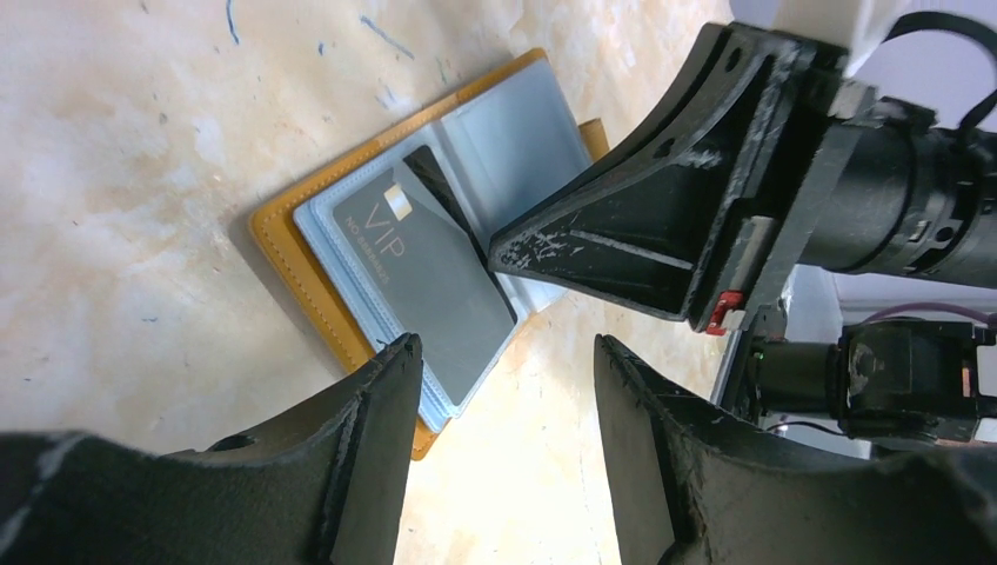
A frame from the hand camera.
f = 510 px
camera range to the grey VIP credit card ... 7 in
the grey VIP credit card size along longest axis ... 3 in
